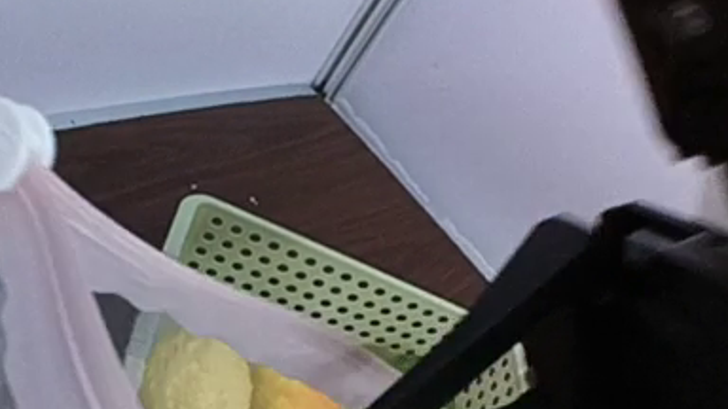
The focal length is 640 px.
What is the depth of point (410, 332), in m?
0.51
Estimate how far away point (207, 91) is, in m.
0.68
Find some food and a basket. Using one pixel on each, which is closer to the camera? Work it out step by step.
Food: at (198, 381), depth ≈ 36.2 cm
Basket: at (215, 237), depth ≈ 44.7 cm
Comparison: 36.2 < 44.7
Closer to the camera: food
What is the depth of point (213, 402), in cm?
36.3
